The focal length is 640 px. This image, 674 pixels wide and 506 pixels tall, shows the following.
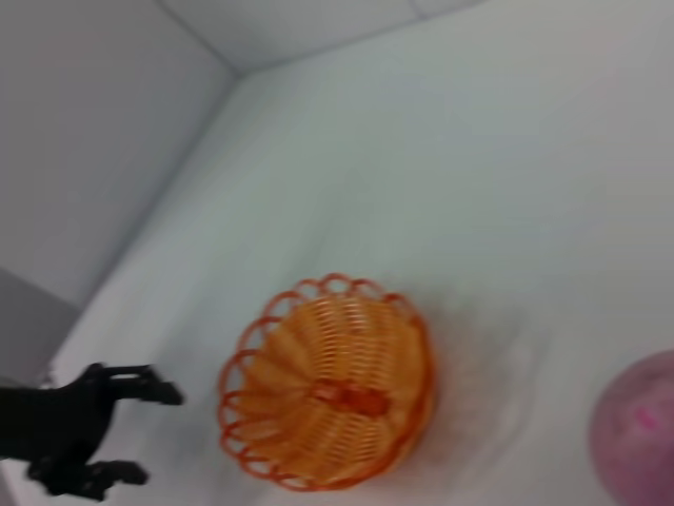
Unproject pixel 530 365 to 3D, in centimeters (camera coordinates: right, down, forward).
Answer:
(9.6, 5.7, 33.1)

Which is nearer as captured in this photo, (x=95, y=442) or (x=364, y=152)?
(x=95, y=442)

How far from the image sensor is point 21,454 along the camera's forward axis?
0.438 metres

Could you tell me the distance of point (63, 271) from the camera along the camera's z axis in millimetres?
832

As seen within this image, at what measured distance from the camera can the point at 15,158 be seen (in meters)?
0.786

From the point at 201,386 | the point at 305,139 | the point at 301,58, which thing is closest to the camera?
the point at 201,386

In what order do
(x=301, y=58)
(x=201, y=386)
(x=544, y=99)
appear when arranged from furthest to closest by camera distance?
(x=301, y=58) → (x=201, y=386) → (x=544, y=99)

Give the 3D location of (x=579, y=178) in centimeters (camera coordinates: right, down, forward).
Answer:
(13.9, -4.5, 38.0)

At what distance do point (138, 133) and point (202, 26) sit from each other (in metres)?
0.167

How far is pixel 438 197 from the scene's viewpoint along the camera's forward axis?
0.469 m

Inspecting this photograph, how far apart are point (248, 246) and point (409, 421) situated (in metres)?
0.349

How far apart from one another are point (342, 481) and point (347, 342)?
97mm

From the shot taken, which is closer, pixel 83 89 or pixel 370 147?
pixel 370 147

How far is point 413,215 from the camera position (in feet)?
1.571

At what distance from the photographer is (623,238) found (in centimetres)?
33.2

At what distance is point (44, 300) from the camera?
86.6 cm

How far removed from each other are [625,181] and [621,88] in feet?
0.258

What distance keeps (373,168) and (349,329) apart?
19.2 centimetres

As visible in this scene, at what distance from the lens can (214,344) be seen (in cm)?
58.6

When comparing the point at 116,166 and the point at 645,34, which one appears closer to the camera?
the point at 645,34

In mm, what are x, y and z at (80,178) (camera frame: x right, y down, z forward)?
(-340, -98, 829)

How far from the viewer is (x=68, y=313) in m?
0.890

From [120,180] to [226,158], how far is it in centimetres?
14.5
